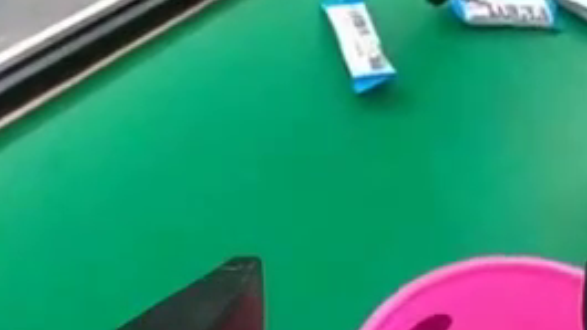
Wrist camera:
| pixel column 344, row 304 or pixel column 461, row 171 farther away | Pixel column 461, row 171. |
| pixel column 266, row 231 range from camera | 16 in. |
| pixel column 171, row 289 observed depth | 15 in. |
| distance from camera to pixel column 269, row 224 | 16 in. |
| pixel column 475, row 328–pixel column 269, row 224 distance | 6 in. |
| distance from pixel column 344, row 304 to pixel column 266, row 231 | 2 in. |
